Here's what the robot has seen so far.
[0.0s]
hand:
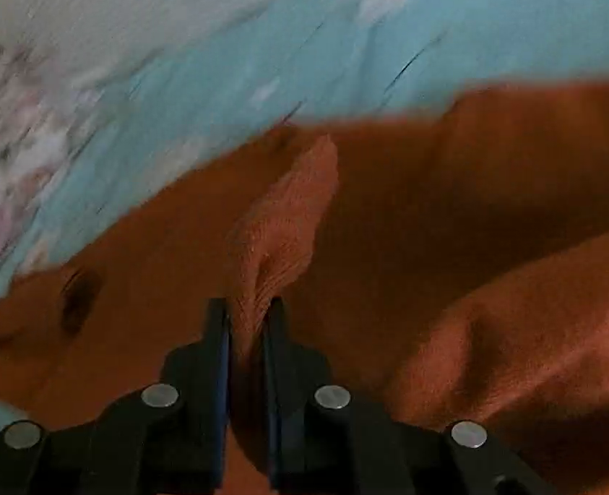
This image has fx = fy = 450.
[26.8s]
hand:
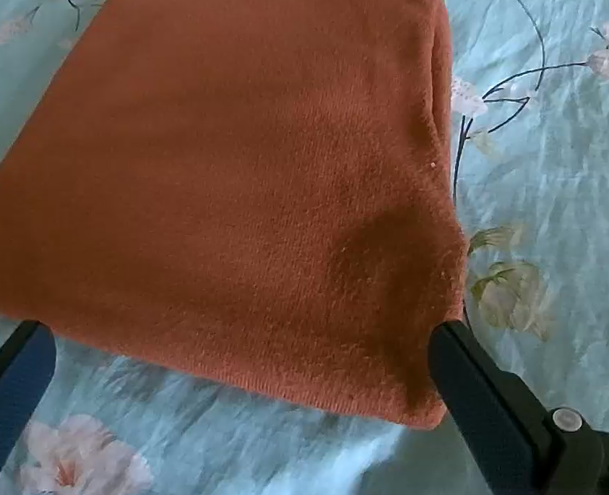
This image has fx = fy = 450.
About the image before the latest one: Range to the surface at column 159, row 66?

47.1 centimeters.

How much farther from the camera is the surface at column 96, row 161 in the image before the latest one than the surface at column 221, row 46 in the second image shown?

25.1 centimeters.

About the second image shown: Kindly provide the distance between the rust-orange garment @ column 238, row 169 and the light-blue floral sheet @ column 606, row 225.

18.5 centimeters.

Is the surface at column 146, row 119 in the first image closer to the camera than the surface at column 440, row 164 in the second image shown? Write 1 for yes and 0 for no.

0

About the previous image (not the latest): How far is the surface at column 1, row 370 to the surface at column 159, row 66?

37.8 centimeters.

